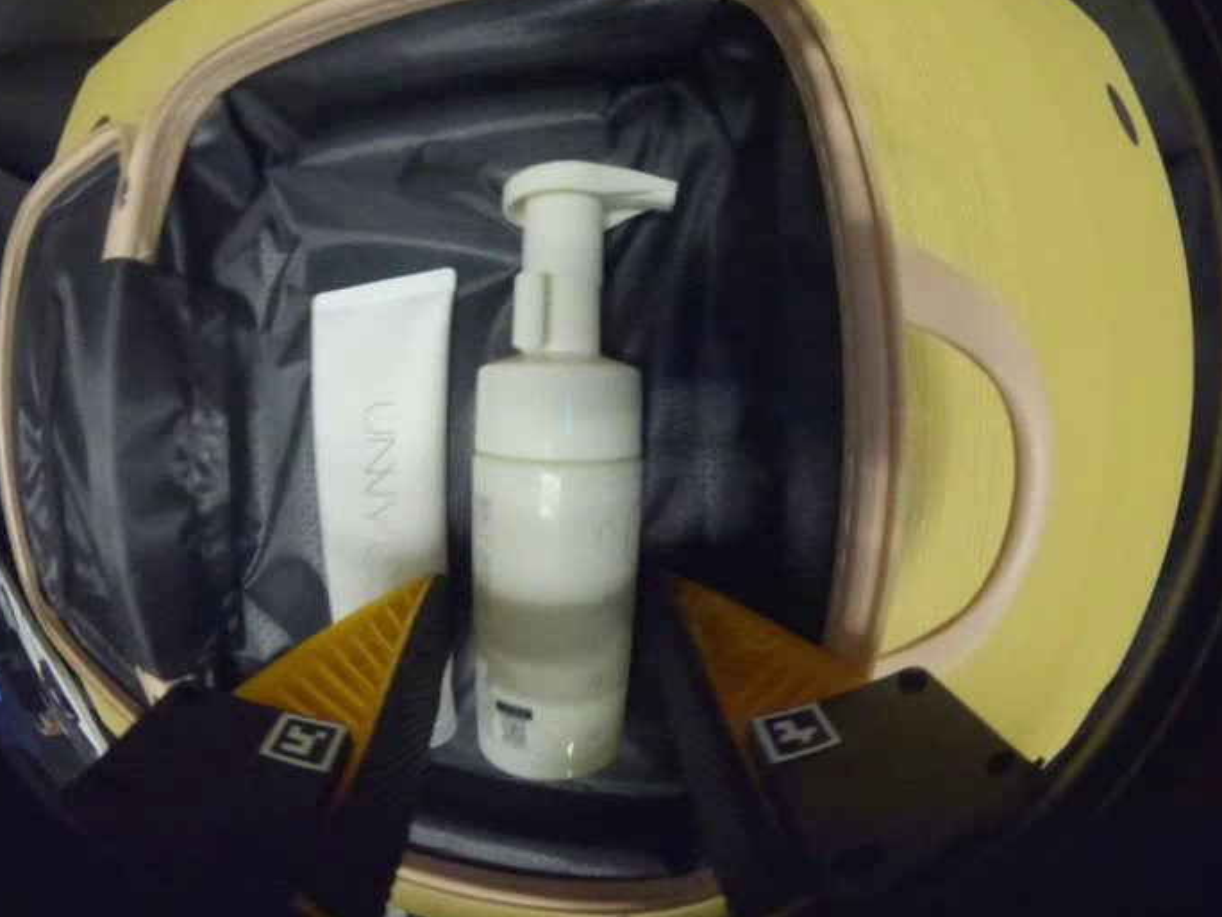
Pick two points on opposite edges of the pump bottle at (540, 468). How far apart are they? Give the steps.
Physical size: about 3.7 cm
Edges: (473, 462), (642, 478)
Size in pixels = sqrt((642 - 473)^2 + (478 - 462)^2) = 170 px
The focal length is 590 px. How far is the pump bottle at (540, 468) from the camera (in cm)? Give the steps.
Distance from the camera = focal length * physical size / size in pixels = 590 * 3.7 / 170 = 12.8 cm
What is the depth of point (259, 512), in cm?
20.9
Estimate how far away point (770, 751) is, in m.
0.061
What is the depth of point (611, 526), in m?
0.122
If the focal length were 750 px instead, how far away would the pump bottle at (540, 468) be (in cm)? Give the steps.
Distance from the camera = focal length * physical size / size in pixels = 750 * 3.7 / 170 = 16.3 cm
